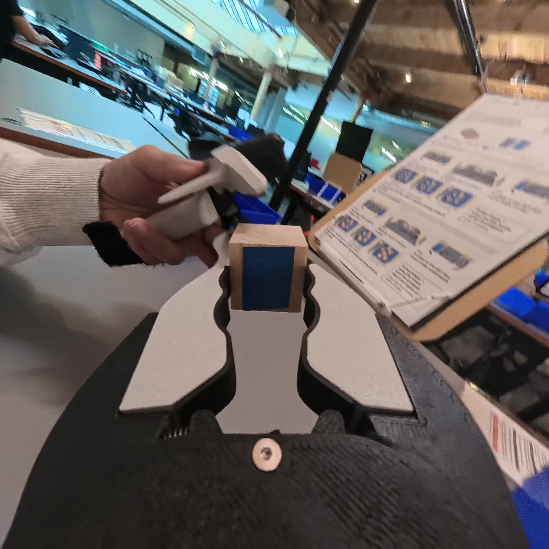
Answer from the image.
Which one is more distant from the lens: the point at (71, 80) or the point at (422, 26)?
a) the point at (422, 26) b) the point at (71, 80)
a
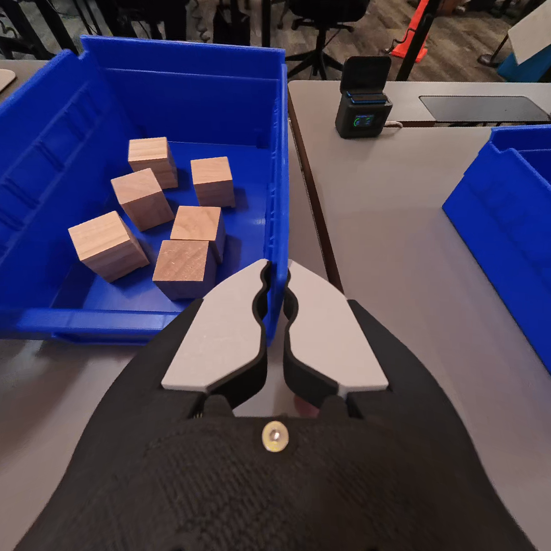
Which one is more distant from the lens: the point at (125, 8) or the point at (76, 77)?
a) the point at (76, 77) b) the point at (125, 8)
b
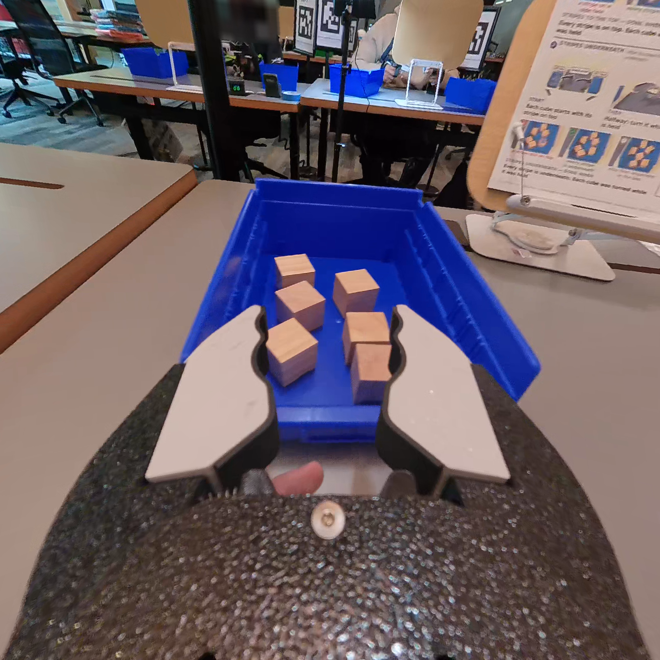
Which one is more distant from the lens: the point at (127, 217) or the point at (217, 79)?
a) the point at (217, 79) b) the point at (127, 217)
a
